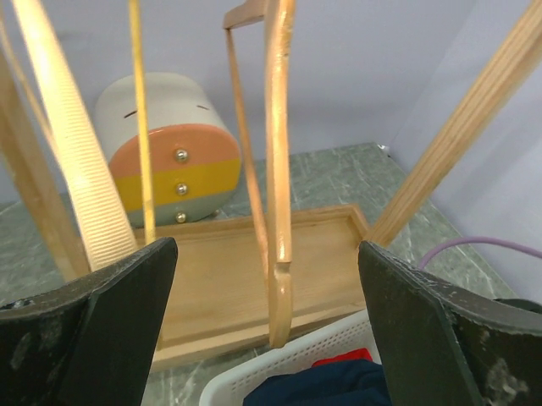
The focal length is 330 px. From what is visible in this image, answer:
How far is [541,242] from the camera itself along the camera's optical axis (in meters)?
0.709

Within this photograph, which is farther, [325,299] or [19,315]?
[325,299]

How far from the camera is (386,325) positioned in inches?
4.56

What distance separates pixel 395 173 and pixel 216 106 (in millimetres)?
543

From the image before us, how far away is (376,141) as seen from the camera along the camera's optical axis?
3.335 feet

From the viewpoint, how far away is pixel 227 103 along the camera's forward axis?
2.291 ft

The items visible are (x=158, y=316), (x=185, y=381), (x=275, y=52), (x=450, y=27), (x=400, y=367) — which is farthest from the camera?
(x=450, y=27)

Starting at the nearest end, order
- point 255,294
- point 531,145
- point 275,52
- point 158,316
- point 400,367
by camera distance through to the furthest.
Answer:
point 400,367, point 158,316, point 275,52, point 255,294, point 531,145

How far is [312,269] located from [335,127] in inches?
16.57

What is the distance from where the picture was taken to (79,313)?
3.15 inches

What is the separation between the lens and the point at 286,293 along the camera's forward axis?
0.221 metres

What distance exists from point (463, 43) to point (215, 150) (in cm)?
65.9

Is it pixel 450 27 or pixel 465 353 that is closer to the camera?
pixel 465 353

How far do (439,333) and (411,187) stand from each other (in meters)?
0.506

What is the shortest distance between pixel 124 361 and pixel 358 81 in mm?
823

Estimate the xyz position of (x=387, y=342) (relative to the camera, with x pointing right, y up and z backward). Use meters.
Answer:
(0.041, -0.048, -0.115)

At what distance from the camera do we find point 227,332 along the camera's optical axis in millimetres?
552

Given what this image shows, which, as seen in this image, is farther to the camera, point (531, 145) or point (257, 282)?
point (531, 145)

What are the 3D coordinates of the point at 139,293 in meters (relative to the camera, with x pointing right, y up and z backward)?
(-0.044, -0.030, -0.111)

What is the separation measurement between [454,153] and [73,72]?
59.7 centimetres

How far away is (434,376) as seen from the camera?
0.085 m

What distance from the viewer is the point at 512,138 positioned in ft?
2.362

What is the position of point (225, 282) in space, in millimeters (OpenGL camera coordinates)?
(-82, -142, -612)
